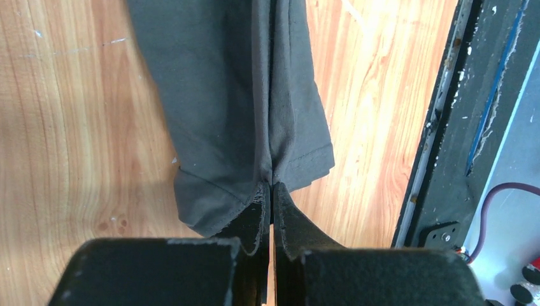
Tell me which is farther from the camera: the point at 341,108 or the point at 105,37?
the point at 341,108

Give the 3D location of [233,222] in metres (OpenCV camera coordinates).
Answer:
(-0.014, 0.022, 0.090)

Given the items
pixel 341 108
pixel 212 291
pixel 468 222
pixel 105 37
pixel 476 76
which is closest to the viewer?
pixel 212 291

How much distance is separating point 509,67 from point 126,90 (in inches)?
14.88

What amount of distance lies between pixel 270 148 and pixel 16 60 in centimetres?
12.7

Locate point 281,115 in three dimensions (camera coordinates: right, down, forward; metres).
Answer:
(0.004, -0.023, 0.162)

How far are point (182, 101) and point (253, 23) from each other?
6.1 cm

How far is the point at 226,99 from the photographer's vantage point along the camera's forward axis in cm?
17.3

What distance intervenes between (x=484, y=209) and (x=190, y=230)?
39.0 centimetres

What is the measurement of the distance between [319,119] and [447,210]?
0.839ft

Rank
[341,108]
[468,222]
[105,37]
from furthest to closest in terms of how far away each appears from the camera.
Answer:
1. [468,222]
2. [341,108]
3. [105,37]

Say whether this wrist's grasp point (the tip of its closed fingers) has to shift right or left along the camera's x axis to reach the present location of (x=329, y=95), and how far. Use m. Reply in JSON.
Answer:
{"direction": "right", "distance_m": 0.043}

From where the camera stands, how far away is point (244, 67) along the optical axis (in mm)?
167

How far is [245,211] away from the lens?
0.101m

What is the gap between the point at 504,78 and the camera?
304 mm

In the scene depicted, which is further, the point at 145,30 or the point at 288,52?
the point at 288,52

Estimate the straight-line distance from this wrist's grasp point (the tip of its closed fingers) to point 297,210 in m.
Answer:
0.049

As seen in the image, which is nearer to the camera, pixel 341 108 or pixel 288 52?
pixel 288 52

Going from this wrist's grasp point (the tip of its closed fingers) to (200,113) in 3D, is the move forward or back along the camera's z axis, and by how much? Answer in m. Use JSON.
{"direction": "forward", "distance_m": 0.021}

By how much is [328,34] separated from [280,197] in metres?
0.133

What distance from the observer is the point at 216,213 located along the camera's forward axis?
191mm

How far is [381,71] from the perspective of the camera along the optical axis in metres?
0.226

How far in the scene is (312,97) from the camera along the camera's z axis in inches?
7.56

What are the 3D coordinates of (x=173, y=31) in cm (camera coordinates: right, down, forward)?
(-5.5, -6.8, 14.9)

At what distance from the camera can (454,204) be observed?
349 mm

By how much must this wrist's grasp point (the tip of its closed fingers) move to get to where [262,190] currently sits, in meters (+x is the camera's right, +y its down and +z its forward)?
(-0.004, -0.002, -0.023)

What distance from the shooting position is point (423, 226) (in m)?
0.338
